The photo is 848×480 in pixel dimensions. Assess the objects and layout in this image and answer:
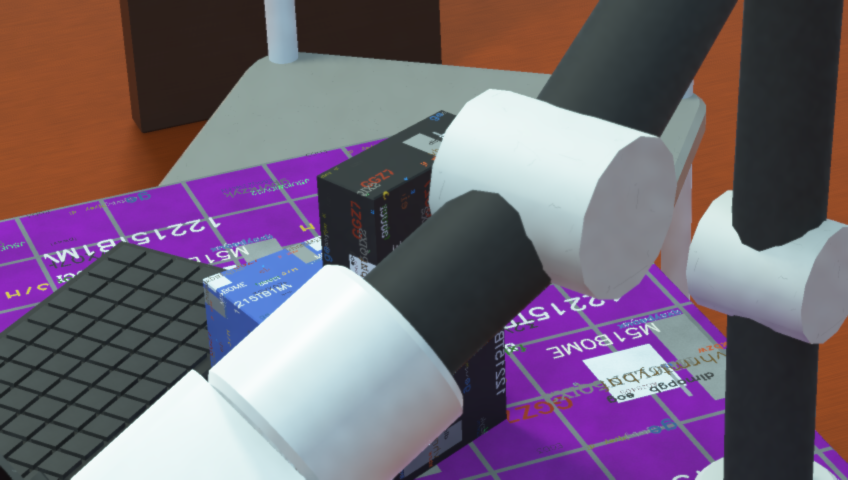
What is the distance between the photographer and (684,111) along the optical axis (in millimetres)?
2285

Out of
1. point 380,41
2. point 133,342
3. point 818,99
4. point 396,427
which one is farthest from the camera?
point 380,41

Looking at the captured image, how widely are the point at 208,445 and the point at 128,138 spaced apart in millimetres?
2511

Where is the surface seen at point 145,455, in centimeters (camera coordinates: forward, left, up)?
(80.7, 8.9, -6.9)

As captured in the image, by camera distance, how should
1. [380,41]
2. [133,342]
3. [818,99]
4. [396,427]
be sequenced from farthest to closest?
[380,41], [133,342], [818,99], [396,427]

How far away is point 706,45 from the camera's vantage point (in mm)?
905

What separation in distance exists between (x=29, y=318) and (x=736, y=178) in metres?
0.466

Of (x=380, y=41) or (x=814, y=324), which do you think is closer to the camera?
(x=814, y=324)

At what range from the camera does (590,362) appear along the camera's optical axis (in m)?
1.396

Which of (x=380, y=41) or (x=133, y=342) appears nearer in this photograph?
(x=133, y=342)

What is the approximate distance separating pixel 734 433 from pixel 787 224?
11.9 centimetres

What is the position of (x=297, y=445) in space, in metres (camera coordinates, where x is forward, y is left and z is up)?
(0.787, 0.039, -0.064)

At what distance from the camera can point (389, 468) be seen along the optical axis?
2.648 feet

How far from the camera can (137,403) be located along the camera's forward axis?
1.345 meters

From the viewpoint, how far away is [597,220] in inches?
31.87

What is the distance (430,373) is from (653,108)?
13.1cm

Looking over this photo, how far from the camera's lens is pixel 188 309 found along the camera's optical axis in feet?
4.681

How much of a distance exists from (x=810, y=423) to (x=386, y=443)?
0.441 meters

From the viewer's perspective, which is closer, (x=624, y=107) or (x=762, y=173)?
(x=624, y=107)

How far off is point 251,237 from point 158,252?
0.067m

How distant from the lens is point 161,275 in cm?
146.1

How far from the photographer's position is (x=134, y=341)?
1399 millimetres

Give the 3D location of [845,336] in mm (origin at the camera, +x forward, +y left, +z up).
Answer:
(2805, -466, -107)
